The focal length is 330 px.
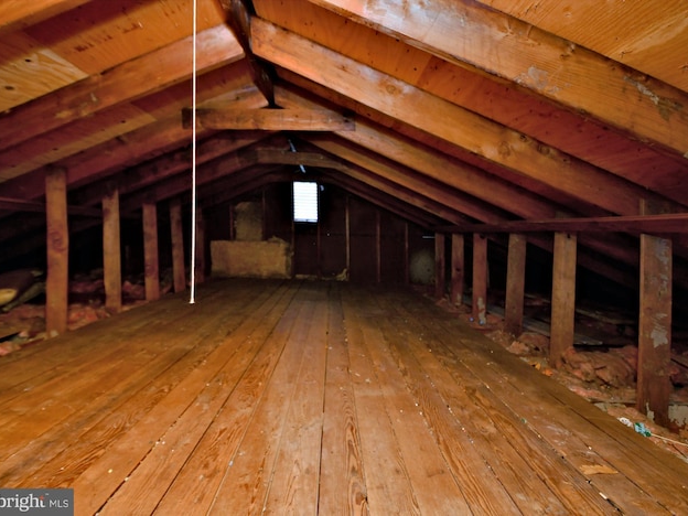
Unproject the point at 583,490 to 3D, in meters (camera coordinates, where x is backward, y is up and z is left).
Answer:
(-1.13, -0.79, -0.82)

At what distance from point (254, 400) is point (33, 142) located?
9.08ft

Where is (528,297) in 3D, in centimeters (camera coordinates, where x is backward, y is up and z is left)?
(-585, -69, -326)

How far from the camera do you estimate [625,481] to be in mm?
1170

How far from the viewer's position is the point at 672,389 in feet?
9.18

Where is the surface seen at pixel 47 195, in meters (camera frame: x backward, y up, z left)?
(-3.07, 0.58, 2.75)

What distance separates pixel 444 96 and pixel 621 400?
2476 mm

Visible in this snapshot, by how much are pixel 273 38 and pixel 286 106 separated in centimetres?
117

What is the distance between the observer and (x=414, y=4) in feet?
4.68

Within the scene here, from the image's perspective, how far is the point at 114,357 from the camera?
2264 millimetres

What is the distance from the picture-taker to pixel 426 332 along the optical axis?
309 cm

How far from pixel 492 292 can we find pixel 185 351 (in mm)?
5823

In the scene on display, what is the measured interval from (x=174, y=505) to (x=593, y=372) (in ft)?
10.5

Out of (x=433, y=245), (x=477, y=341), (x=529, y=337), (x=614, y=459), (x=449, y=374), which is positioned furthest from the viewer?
(x=433, y=245)

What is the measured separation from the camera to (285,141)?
474cm

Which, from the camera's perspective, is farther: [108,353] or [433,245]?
[433,245]

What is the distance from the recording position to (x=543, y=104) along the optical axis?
1.80 meters

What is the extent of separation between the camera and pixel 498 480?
45.9 inches

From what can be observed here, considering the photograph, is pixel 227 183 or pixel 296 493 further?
pixel 227 183

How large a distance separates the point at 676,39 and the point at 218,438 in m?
2.16

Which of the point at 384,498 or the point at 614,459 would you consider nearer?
the point at 384,498

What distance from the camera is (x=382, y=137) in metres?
3.08

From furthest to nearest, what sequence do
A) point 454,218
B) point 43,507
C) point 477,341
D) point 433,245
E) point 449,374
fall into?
1. point 433,245
2. point 454,218
3. point 477,341
4. point 449,374
5. point 43,507
